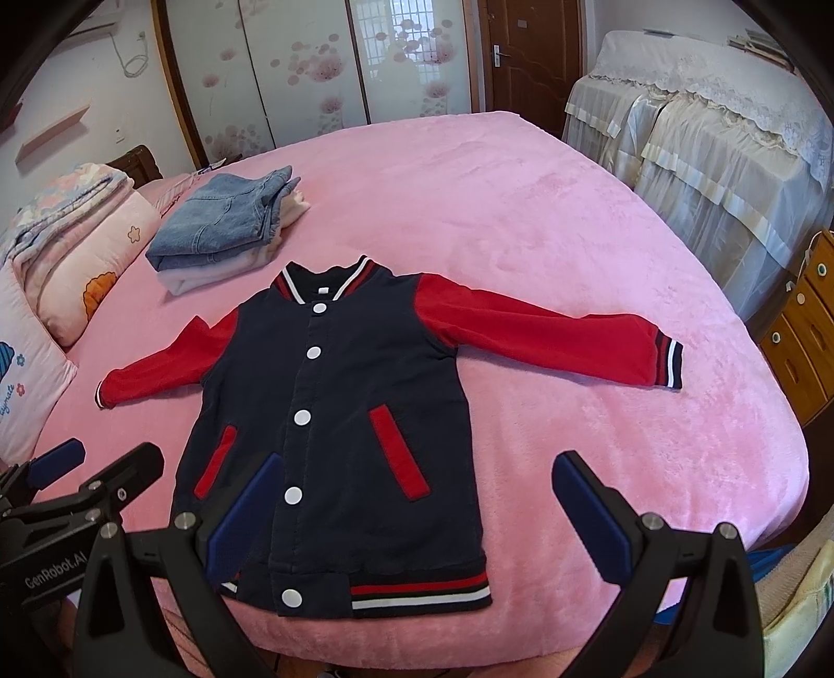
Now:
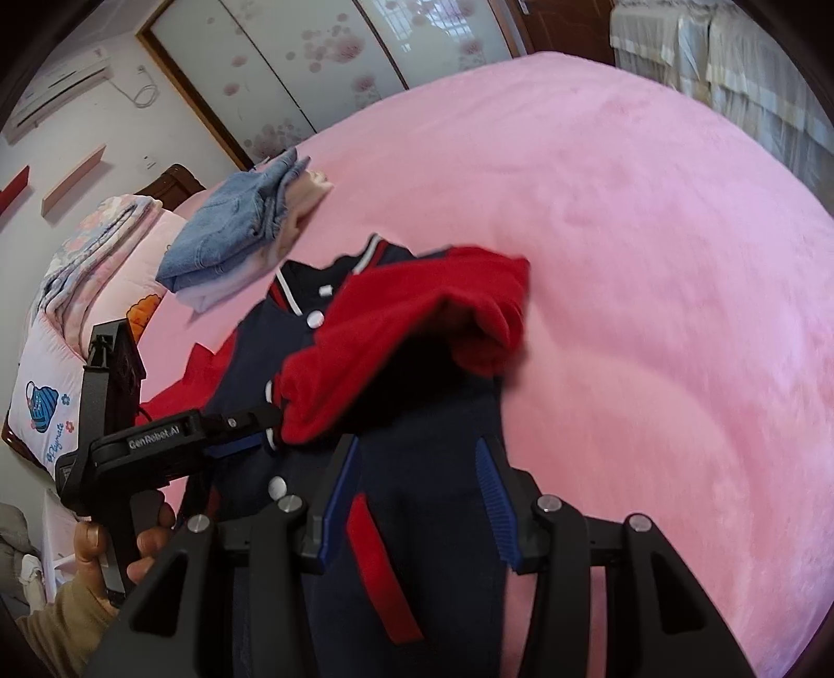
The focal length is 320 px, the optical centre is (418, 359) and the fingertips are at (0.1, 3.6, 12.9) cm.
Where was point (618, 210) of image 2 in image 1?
[533, 264]
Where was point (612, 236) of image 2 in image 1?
[527, 279]
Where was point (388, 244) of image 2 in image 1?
[375, 264]
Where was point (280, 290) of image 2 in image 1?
[285, 284]
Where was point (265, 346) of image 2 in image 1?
[270, 324]
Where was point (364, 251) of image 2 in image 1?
[356, 266]
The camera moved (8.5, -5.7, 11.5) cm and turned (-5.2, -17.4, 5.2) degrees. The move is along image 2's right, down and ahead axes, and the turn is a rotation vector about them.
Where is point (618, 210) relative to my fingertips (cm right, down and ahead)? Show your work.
In image 1: (533, 264)
Lens distortion: too large to triangulate
Estimated depth ≈ 20.9 cm
Right of the camera ≈ 16.9 cm
Down from the camera ≈ -12.5 cm
From the fingertips = (right, down, depth) - fingertips = (16.9, -12.5, 20.9) - (0.1, 3.6, 12.9) = (16.8, -16.1, 8.0) cm
Between the fingers? no
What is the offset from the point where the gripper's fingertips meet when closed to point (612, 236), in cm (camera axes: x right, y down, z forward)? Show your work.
In image 1: (527, 279)
Lens distortion: too large to triangulate
Estimated depth ≈ 20.0 cm
Right of the camera ≈ 14.9 cm
Down from the camera ≈ -9.4 cm
From the fingertips = (right, down, depth) - fingertips = (14.9, -9.4, 20.0) - (0.1, 3.6, 12.9) = (14.8, -13.0, 7.1) cm
Between the fingers? no
